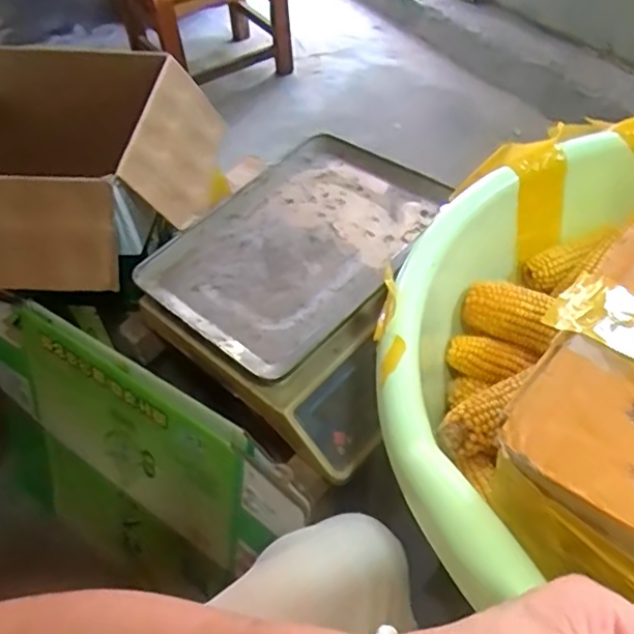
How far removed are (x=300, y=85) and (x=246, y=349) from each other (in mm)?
1372

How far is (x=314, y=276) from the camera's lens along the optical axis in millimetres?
667

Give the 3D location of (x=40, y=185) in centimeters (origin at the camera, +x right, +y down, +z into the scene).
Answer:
(-30.2, -14.4, 67.1)

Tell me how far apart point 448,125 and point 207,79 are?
2.131 feet

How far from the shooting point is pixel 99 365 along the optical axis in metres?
0.734

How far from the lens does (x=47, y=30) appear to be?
1756 mm

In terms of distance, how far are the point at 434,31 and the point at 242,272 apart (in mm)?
1380

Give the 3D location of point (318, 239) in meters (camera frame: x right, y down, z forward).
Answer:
(0.002, -0.088, 0.697)

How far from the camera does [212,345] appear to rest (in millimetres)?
629

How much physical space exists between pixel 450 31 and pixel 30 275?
1475 millimetres

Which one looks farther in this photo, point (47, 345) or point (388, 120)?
point (388, 120)

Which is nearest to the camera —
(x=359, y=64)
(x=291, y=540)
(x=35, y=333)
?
(x=291, y=540)

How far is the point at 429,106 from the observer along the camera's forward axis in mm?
1629

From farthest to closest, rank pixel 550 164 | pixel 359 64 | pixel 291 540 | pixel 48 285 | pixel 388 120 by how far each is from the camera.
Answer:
pixel 359 64, pixel 388 120, pixel 48 285, pixel 550 164, pixel 291 540

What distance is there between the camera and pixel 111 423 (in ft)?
2.566

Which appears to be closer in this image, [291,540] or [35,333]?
[291,540]

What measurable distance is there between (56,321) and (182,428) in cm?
23.2

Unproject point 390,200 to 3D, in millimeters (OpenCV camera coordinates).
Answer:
(86, -138, 724)

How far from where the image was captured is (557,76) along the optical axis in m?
1.633

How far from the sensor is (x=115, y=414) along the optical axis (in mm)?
756

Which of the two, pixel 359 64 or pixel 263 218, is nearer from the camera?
pixel 263 218

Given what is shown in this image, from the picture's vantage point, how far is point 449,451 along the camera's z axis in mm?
506

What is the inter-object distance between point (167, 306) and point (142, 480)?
27.2 centimetres
